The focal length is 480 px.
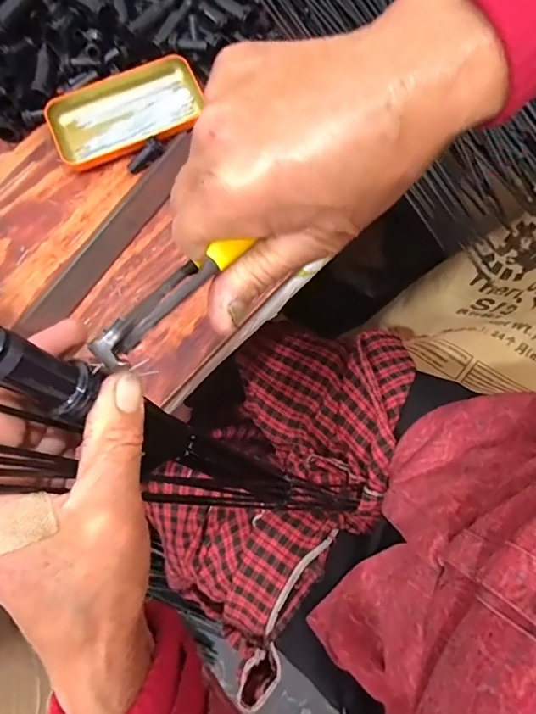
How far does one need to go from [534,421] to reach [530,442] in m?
0.025

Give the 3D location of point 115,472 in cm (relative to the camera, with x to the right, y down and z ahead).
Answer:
(-5.8, 4.4, 18.0)

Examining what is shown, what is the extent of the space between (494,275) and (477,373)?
34.7 cm

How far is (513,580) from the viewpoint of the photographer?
0.219 meters

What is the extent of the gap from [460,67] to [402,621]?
37.9 centimetres

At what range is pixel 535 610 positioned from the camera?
0.658 ft

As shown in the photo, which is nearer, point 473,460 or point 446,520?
point 446,520

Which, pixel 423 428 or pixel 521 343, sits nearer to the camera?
pixel 423 428

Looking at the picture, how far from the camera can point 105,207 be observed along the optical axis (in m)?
0.450

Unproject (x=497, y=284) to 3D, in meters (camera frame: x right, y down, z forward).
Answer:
(0.310, -0.098, 0.643)

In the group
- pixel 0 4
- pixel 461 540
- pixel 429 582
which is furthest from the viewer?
pixel 0 4

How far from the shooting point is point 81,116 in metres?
0.470

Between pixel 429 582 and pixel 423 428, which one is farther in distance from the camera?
pixel 423 428

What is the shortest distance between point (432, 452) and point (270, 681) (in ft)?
1.053

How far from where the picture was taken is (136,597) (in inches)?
7.27

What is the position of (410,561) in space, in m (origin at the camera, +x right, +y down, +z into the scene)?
(0.116, 0.168, 0.389)

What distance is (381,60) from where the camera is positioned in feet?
0.549

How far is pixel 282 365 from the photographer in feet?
2.052

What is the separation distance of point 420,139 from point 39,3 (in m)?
0.468

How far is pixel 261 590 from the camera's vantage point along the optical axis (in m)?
0.518

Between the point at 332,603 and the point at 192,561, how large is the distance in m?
0.173

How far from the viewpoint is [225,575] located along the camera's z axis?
0.543 metres

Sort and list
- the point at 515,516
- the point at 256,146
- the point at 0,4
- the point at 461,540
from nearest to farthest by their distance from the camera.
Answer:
the point at 256,146, the point at 515,516, the point at 461,540, the point at 0,4
